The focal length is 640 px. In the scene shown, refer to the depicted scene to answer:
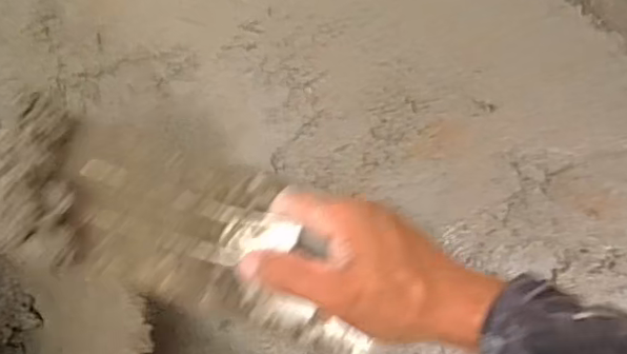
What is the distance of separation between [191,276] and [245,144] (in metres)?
0.214

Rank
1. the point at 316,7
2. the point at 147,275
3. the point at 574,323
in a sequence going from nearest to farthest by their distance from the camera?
1. the point at 574,323
2. the point at 147,275
3. the point at 316,7

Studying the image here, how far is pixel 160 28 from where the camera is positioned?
60.5cm

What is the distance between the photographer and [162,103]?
0.599 m

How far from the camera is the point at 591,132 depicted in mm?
680

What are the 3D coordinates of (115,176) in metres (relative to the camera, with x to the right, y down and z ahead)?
(-0.124, -0.001, 0.394)

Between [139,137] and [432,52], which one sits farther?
[432,52]

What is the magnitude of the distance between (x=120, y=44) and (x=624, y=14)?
48.9 centimetres

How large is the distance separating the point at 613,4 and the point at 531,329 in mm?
438

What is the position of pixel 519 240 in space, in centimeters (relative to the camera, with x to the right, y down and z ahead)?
(20.0, 6.3, 65.1)

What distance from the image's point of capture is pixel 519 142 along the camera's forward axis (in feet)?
2.179

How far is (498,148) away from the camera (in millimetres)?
660

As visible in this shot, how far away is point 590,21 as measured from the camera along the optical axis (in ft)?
2.266

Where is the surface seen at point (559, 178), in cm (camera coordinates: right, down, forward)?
(24.1, 0.2, 66.6)

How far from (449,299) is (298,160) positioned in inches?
10.74

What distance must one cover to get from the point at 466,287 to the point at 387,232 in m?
0.054

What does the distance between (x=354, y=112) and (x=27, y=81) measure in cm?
30.8

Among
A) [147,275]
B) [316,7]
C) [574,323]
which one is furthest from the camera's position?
[316,7]

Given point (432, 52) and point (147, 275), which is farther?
point (432, 52)

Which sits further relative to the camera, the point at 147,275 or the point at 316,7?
the point at 316,7

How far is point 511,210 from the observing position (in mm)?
654

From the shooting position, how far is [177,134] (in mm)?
592

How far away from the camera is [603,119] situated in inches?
27.02
